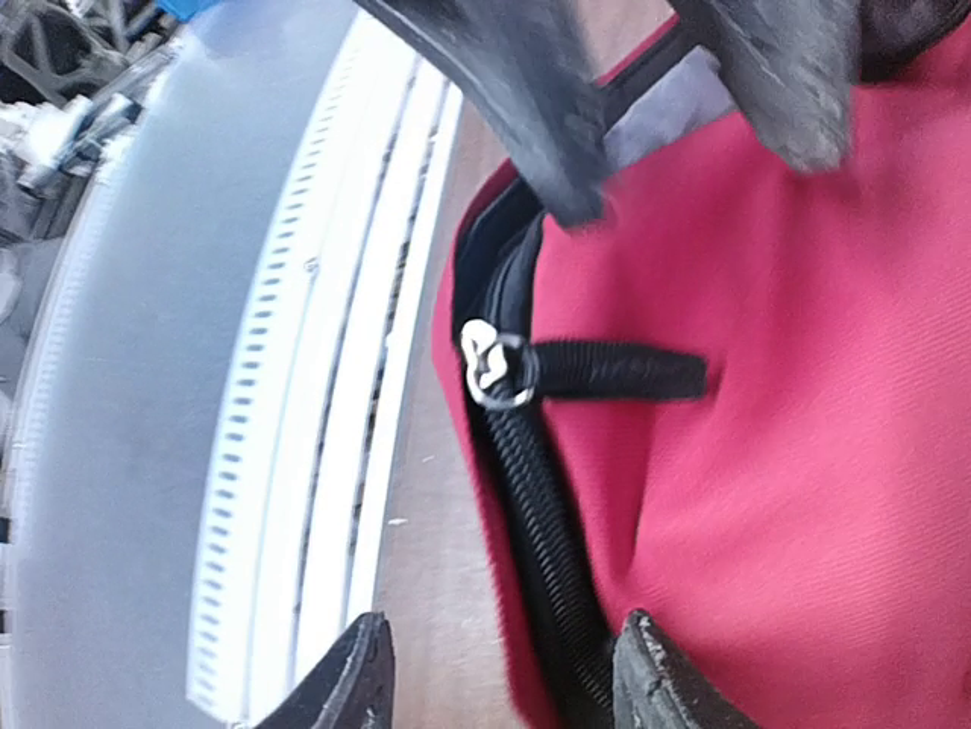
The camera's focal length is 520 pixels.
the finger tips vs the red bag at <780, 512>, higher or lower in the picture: lower
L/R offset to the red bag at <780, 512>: 5.4 cm right
